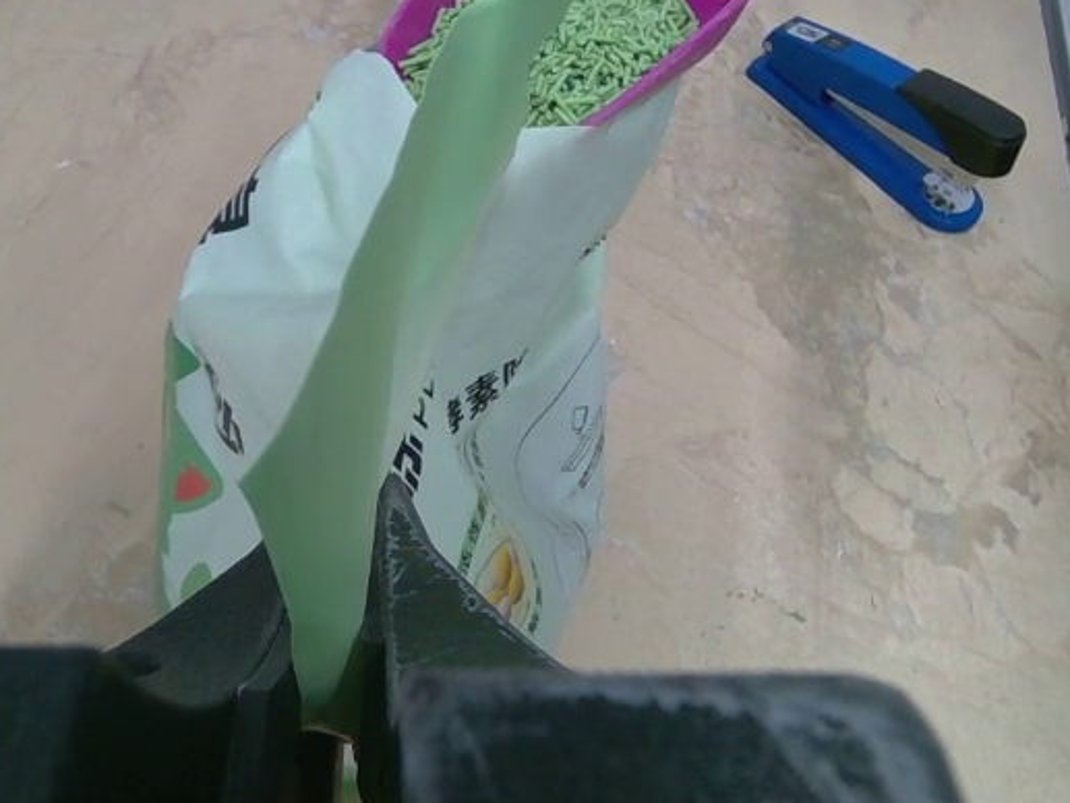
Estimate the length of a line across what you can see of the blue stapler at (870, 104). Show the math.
Actual size ≈ 14.0 cm
Edge pixels: (767, 37), (982, 177)
Size in the image = √((982 − 767)² + (177 − 37)²) = 257 px
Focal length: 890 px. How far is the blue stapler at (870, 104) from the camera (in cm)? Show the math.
Distance = focal length × actual size / size in the image = 890 × 14.0 / 257 = 48.5 cm
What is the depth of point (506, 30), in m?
0.127
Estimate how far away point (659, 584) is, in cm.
38.8
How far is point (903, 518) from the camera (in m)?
0.402
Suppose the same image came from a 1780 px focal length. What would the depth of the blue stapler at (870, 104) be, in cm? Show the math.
Distance = focal length × actual size / size in the image = 1780 × 14.0 / 257 = 97.0 cm
